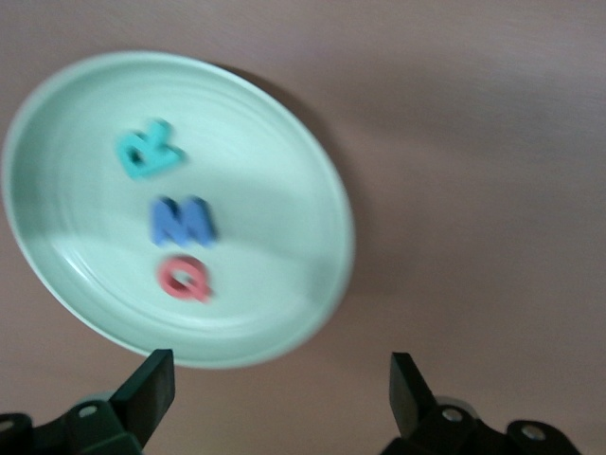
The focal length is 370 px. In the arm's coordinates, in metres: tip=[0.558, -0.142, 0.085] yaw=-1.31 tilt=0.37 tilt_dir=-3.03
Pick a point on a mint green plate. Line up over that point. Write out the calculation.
Mint green plate: at (278, 263)
Where the gripper would land: (296, 272)
Gap right in the image ≈ -0.011 m
Gap up in the image ≈ 0.005 m
Image right, in the arm's axes = (cos(yaw), sin(yaw)) = (cos(-1.31), sin(-1.31)) = (0.258, -0.966)
Image up, in the arm's axes = (-sin(yaw), cos(yaw)) = (0.966, 0.258)
Move = gap right × image right + gap up × image up = -0.011 × (0.258, -0.966) + 0.005 × (0.966, 0.258) = (0.002, 0.012) m
Goal = tip + move = (0.558, -0.142) + (0.002, 0.012) = (0.560, -0.130) m
Length of the move = √(0.002² + 0.012²) = 0.012 m
Lined up before the move (within 0.02 m)? 0.012 < 0.02, so yes
